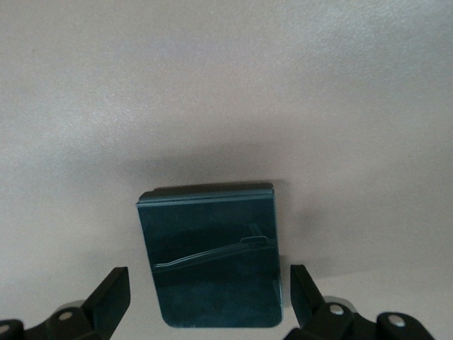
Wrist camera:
- wrist image vertical delta from the gripper's centerline to the phone at (x=212, y=258): up: 2.0 cm
